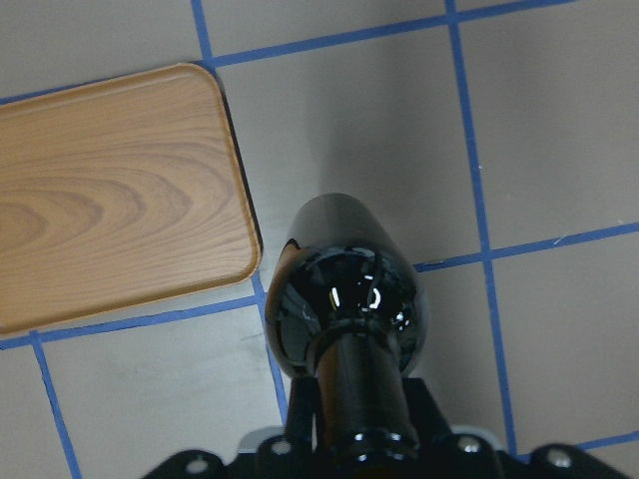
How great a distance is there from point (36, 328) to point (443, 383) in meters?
0.440

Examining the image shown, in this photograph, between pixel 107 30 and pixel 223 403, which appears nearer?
pixel 107 30

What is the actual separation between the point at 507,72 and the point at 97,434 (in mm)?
579

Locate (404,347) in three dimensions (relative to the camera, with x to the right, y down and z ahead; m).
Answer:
(0.033, 0.045, 0.191)

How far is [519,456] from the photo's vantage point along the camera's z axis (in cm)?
52.2

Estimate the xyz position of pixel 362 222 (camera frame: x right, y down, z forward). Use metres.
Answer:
(0.021, -0.009, 0.248)

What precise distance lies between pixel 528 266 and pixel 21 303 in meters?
0.535

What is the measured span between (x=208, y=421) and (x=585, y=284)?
0.435 metres

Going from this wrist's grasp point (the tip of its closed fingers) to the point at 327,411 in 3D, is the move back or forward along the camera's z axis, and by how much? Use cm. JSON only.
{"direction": "back", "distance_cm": 2.8}

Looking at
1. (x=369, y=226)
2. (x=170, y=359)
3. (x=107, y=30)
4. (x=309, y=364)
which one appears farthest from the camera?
(x=170, y=359)

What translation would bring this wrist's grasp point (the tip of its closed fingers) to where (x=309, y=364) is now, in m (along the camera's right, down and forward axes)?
(-0.018, -0.009, 0.019)

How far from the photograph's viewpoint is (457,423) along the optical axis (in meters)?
0.514

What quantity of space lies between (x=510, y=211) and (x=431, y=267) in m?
0.100

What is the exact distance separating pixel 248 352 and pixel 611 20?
0.501 m

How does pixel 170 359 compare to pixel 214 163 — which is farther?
pixel 170 359

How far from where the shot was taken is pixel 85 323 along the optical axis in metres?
0.487

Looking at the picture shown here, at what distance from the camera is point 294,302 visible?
191 mm

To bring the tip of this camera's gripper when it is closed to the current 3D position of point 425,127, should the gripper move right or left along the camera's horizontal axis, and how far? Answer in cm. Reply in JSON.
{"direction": "right", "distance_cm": 9.1}

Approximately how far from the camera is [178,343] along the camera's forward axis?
1.616ft

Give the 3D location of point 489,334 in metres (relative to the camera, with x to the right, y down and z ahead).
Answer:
(0.179, 0.104, 0.499)

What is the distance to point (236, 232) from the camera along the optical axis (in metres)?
0.473

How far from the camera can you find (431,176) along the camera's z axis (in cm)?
47.3

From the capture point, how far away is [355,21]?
0.450m

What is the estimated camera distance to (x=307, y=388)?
15.0 cm

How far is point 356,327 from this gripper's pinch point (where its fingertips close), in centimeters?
2.8

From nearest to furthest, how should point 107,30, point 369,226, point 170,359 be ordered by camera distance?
point 369,226
point 107,30
point 170,359

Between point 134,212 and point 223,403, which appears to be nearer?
point 134,212
